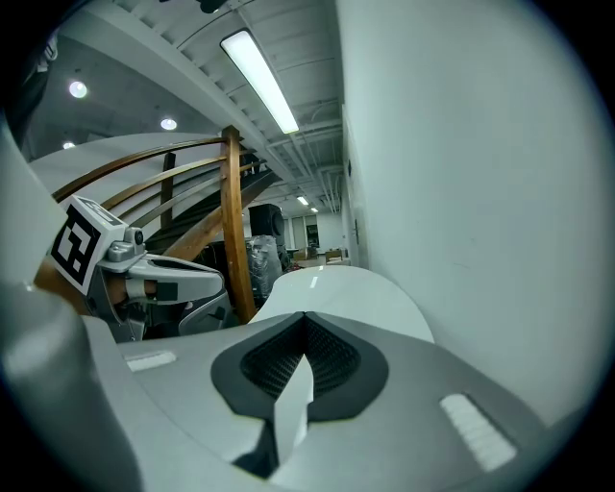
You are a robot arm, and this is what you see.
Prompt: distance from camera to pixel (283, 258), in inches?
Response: about 110.1 in

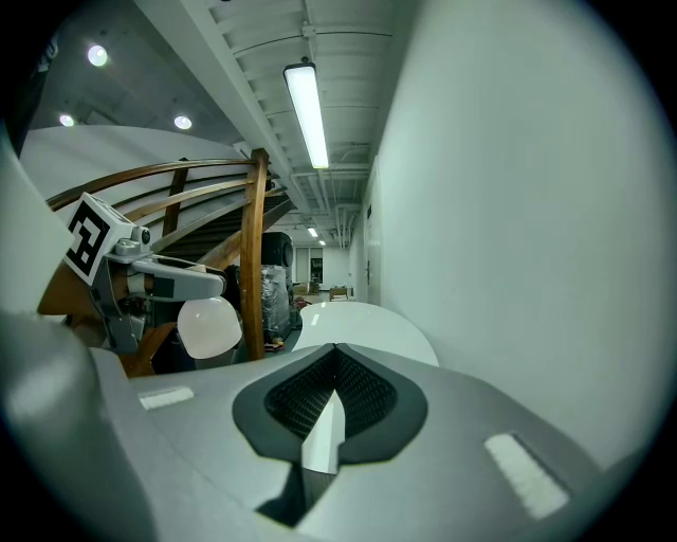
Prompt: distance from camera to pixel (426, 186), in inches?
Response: about 22.4 in

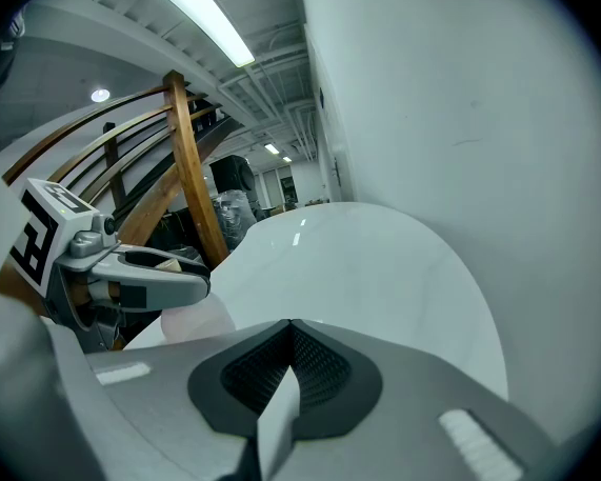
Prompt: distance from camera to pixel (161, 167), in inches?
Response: about 54.8 in

